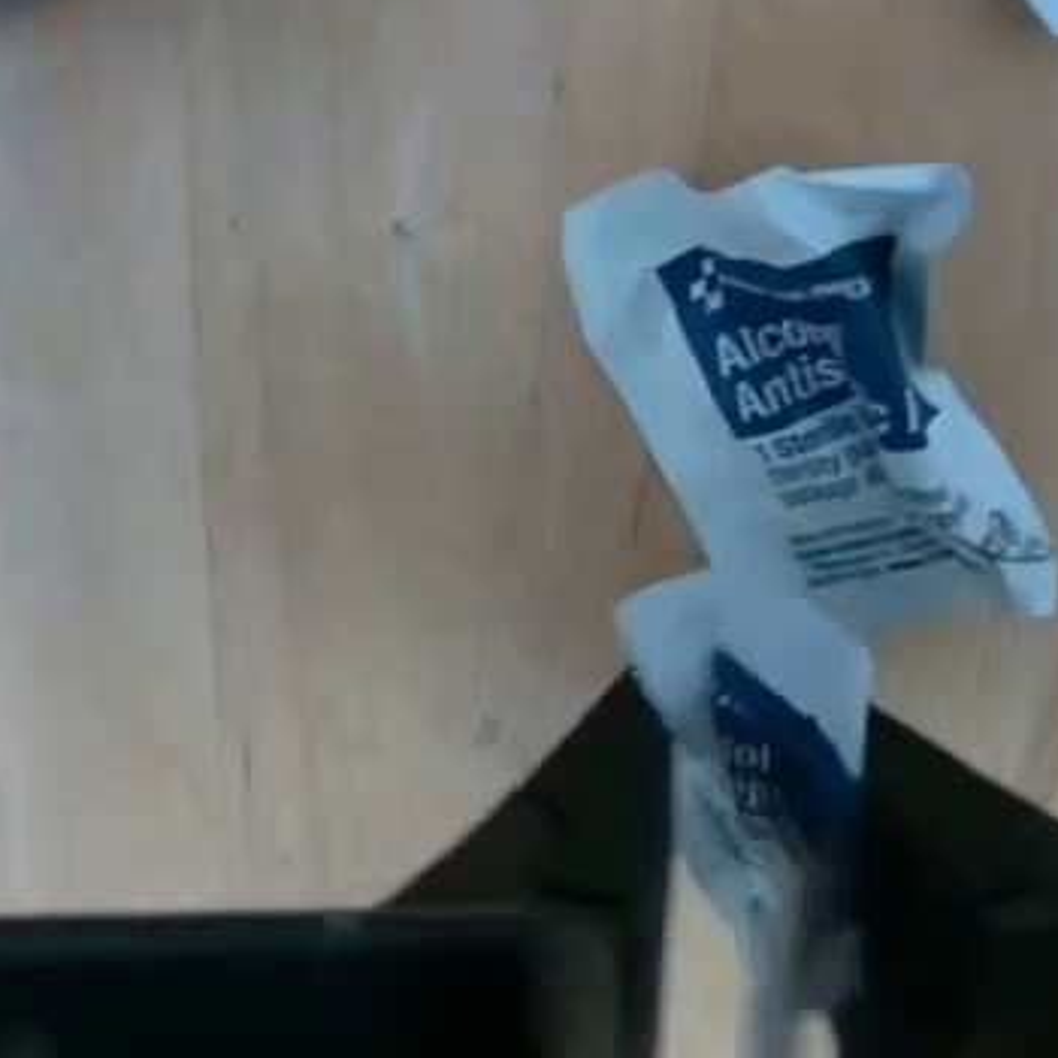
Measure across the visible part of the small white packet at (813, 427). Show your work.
Physical size ≈ 4.1 cm
Endpoints: (756, 177), (860, 631)
Apparent size = sqrt((860 - 756)^2 + (631 - 177)^2) = 466 px
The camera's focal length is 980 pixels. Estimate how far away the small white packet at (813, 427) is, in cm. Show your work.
Distance = focal length * physical size / apparent size = 980 * 4.1 / 466 = 8.6 cm
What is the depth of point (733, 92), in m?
0.080
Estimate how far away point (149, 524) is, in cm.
9.6
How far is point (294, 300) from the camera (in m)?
0.087
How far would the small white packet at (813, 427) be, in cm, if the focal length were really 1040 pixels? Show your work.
Distance = focal length * physical size / apparent size = 1040 * 4.1 / 466 = 9.2 cm
